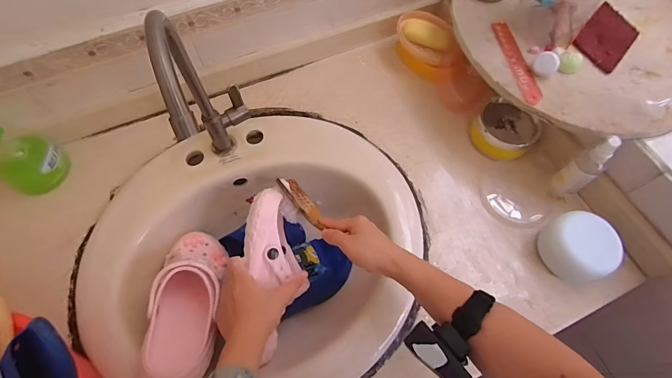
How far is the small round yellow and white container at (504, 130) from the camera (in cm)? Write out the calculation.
Opposite edges: (474, 117), (531, 147)
Real span ≈ 10.8 cm
Apparent span = √((531 - 474)² + (147 - 117)²) = 64 px
Focal length ≈ 380 px
Distance = focal length · real span / apparent span = 380 · 10.8 / 64 = 64.1 cm
